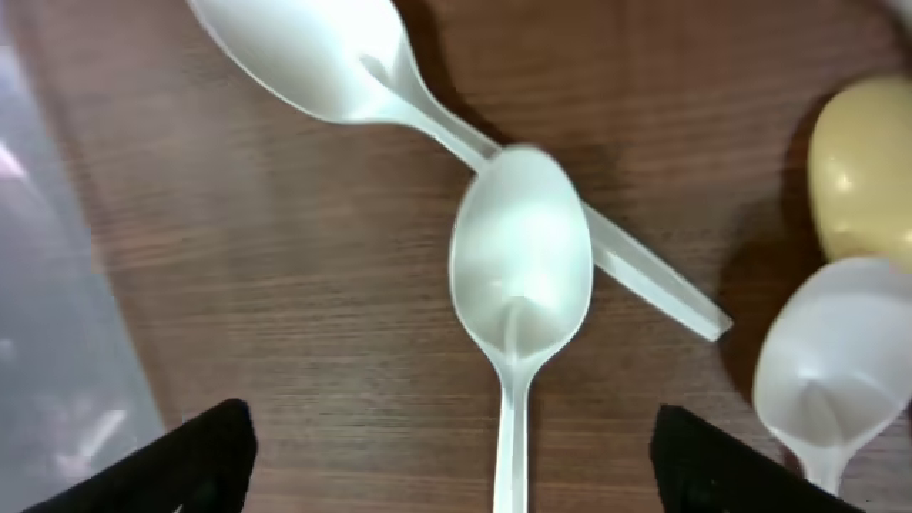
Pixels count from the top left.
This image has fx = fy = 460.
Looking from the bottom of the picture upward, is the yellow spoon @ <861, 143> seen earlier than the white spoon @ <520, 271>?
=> No
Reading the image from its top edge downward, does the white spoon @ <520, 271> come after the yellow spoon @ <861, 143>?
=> Yes
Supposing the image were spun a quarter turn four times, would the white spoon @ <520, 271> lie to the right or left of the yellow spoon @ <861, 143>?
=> Left
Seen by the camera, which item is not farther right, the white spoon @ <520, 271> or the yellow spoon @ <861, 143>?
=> The white spoon
